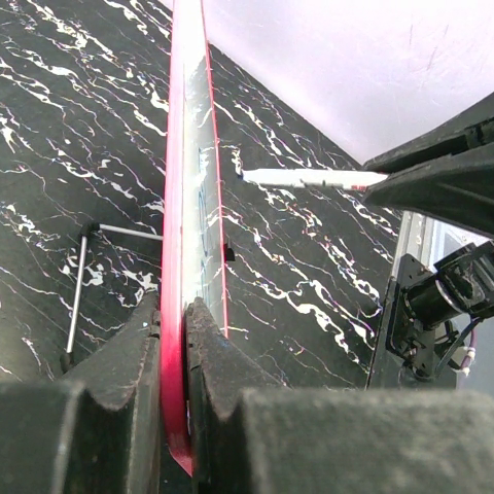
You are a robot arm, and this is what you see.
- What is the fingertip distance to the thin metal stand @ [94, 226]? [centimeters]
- That's about 31.9 cm.
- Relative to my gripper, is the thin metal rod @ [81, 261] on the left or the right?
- Left, that's it.
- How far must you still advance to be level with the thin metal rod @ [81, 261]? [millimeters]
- Roughly 181 mm.
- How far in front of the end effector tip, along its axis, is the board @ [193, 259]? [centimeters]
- Estimated 0.6 cm.
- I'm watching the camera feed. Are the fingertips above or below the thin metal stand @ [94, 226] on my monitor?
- The fingertips appear below the thin metal stand @ [94, 226] in the picture.
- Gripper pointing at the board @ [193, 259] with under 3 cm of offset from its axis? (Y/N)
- Y
